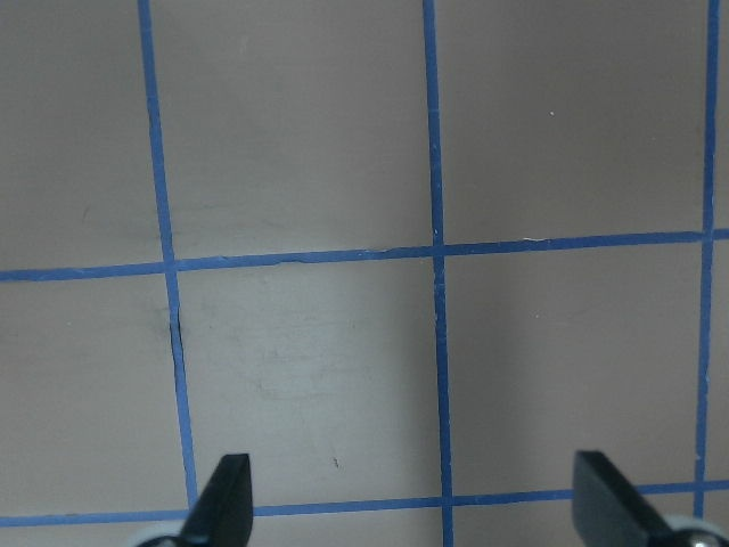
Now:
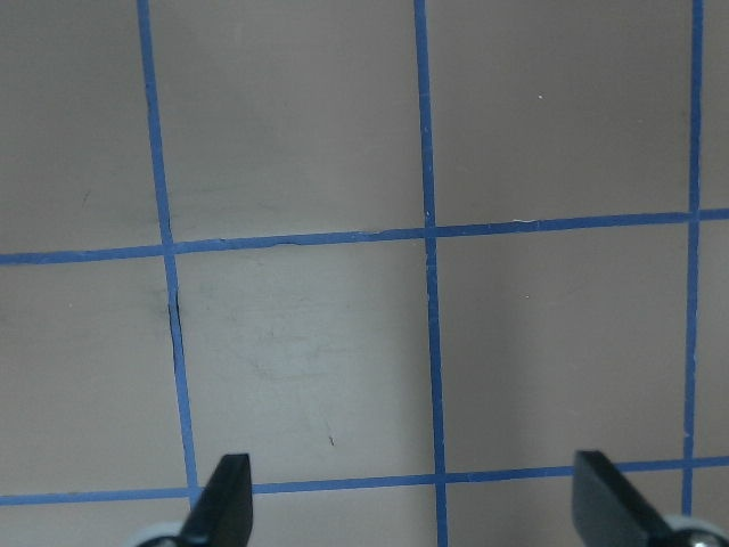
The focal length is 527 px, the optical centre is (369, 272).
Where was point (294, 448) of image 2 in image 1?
[297, 470]
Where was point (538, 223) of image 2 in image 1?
[548, 242]
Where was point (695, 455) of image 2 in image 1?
[706, 478]
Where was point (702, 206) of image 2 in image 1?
[716, 226]
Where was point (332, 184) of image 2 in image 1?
[338, 200]
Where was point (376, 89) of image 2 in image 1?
[384, 104]
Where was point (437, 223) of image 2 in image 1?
[446, 242]
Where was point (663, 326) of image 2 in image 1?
[675, 347]
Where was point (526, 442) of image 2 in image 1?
[535, 465]
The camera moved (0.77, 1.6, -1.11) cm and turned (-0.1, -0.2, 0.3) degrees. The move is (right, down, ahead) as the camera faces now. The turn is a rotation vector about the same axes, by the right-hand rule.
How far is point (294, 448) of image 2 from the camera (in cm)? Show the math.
Match in image 1: (297, 470)
Lens distortion: small
Without the rotation = (297, 470) rotated by (0.1, 0.2, -0.3) degrees = (300, 469)
Disparity in y = 469 - 448 = 21 px
Pixels from centre = 469 - 272 = 197 px
Depth = (focal length * move down - pixels from centre * move ahead) / disparity = (527 * 1.6 - 197 * (-1.11)) / 21 = (843.2 - (-218.67)) / 21 = 1061.87 / 21 = 50.6 cm
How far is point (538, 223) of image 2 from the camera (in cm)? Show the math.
Match in image 1: (548, 242)
Lens distortion: small
Without the rotation = (548, 242) rotated by (0.1, 0.2, -0.3) degrees = (550, 240)
Disparity in y = 240 - 223 = 17 px
Pixels from centre = 240 - 272 = -32 px
Depth = (focal length * move down - pixels from centre * move ahead) / disparity = (527 * 1.6 - (-32) * (-1.11)) / 17 = (843.2 - 35.52) / 17 = 807.68 / 17 = 47.5 cm
